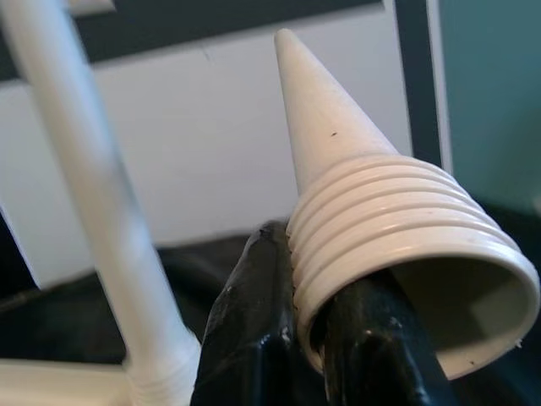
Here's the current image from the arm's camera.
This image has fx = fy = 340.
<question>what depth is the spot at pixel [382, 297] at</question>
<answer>5.5 cm</answer>
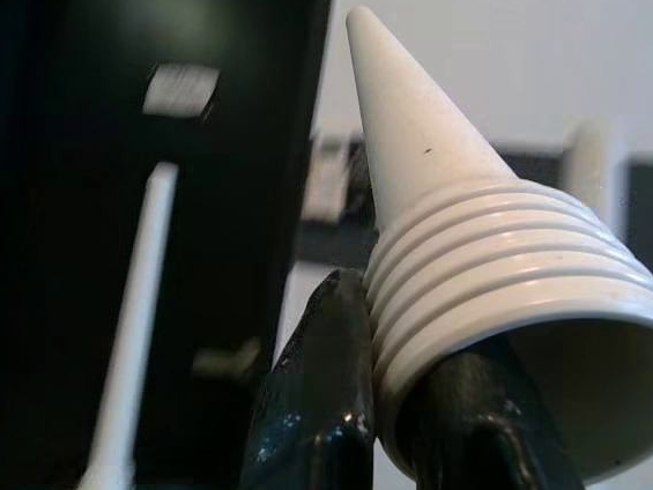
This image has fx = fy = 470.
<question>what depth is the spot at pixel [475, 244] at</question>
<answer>6.3 cm</answer>
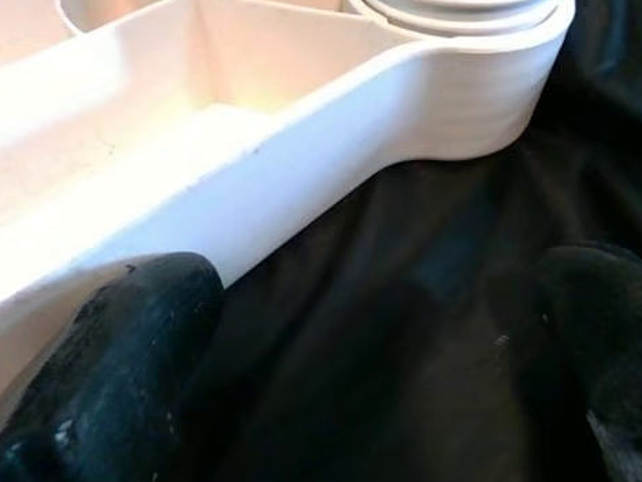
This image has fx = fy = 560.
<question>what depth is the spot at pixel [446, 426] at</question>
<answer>10.3 cm</answer>
